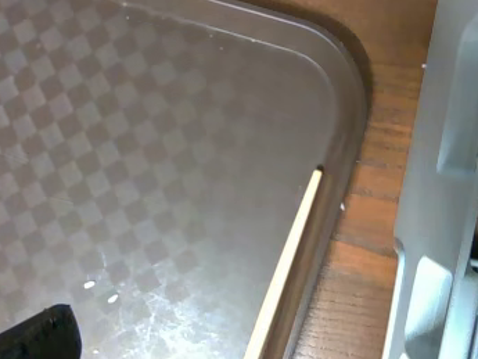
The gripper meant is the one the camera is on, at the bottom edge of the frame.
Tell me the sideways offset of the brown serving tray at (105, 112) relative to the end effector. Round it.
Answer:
left by 4 in
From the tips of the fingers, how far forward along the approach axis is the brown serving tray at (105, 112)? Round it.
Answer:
approximately 7 in
